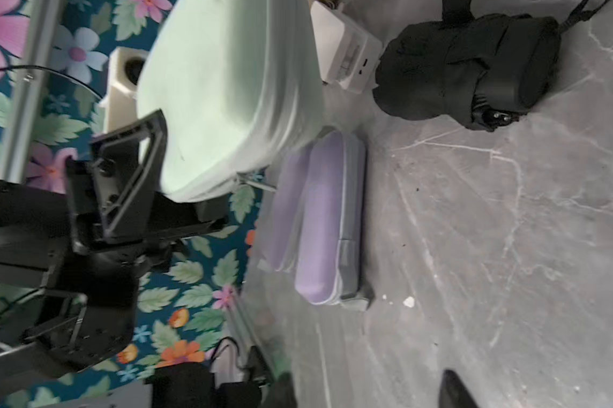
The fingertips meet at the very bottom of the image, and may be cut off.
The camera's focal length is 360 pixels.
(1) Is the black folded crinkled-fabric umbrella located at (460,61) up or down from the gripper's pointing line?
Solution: You'd move up.
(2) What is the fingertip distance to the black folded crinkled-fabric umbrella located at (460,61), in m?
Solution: The gap is 0.216m.
